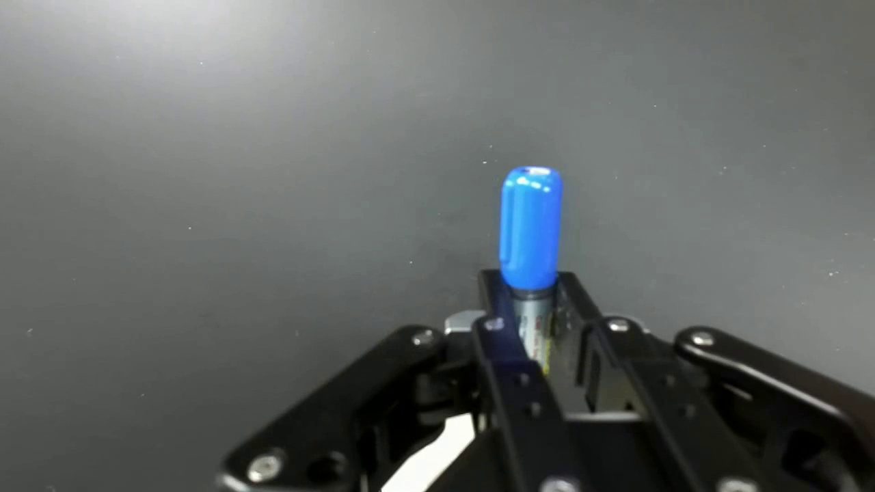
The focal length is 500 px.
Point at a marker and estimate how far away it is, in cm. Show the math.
Pixel: (521, 250)
Edge pixels: (500, 267), (557, 271)
Apparent size = √((557 - 500)² + (271 - 267)²) = 57 px
Actual size ≈ 1.8 cm
Depth = focal length · actual size / apparent size = 500 · 1.8 / 57 = 15.8 cm
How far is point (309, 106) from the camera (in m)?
0.38
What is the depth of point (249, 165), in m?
0.39
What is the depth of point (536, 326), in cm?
16.2
